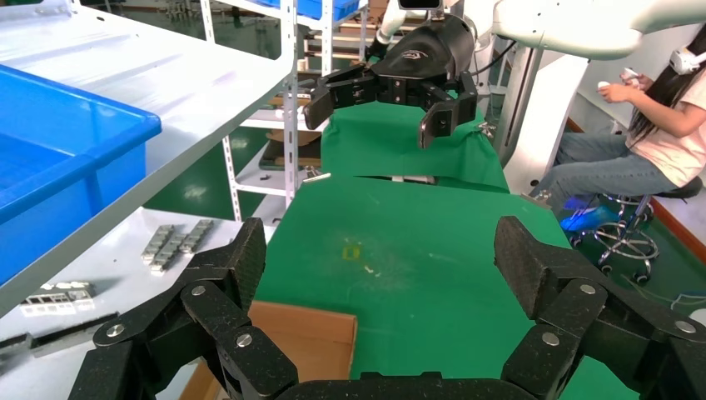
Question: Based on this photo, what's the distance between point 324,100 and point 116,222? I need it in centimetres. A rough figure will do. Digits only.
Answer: 22

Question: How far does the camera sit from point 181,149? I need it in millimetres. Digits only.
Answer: 421

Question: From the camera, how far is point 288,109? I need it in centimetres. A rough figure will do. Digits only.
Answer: 79

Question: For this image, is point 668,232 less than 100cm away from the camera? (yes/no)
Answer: no

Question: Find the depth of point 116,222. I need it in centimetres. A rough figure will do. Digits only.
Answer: 32

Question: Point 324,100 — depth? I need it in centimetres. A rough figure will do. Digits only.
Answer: 34

